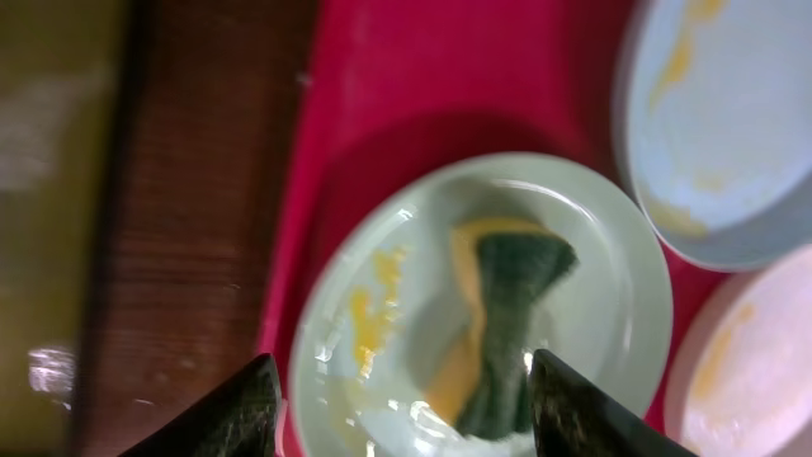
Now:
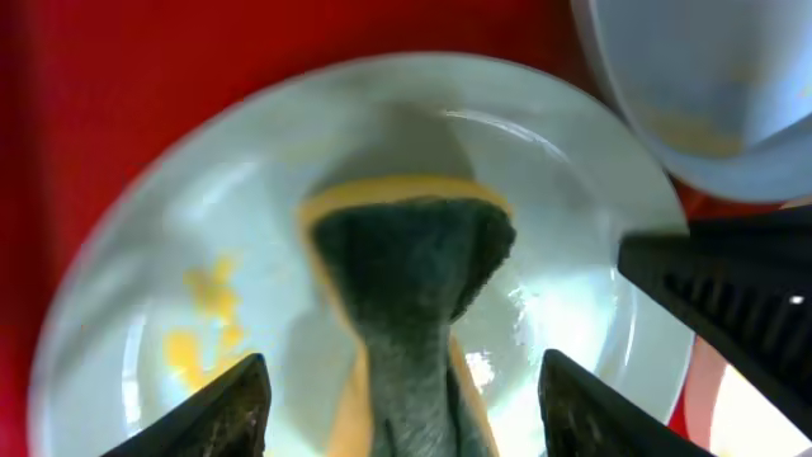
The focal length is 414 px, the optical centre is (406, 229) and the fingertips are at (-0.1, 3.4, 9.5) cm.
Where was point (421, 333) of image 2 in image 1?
[524, 307]
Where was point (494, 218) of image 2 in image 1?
[566, 248]
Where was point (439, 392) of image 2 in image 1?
[526, 346]
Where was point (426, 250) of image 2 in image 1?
[536, 260]
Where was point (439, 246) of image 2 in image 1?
[542, 259]
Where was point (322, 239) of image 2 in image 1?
[482, 247]
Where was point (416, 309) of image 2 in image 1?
[525, 292]
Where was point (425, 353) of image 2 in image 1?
[524, 320]
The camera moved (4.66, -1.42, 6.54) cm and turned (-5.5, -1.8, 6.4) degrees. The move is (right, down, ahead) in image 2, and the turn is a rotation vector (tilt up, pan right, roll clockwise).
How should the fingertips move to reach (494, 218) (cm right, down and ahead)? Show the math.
Same point in image 1: (566, 248)
Lens distortion: small
Corrected for the turn = (566, 248) rotated by (5.5, 1.8, -6.4) degrees = (580, 189)
Shift in x = 580 - 494 = 86 px
Pixels from centre = 580 - 406 = 174 px
Depth = (focal length * move right - pixels from centre * move ahead) / shift = (414 * 4.66 - 174 * 6.54) / 86 = (1929.24 - 1137.96) / 86 = 791.28 / 86 = 9.2 cm
Right of the camera = (x - centre x) * depth / focal length = (494 - 406) * 9.2 / 414 = 2.0 cm
Down from the camera = (y - centre y) * depth / focal length = (218 - 229) * 9.2 / 414 = -0.2 cm
From the fingertips = (right, down, depth) - fingertips = (2.0, -0.2, 9.2) - (-0.1, 3.4, 9.5) = (2.1, -3.6, -0.3) cm
Is that point where the fingertips would close? no
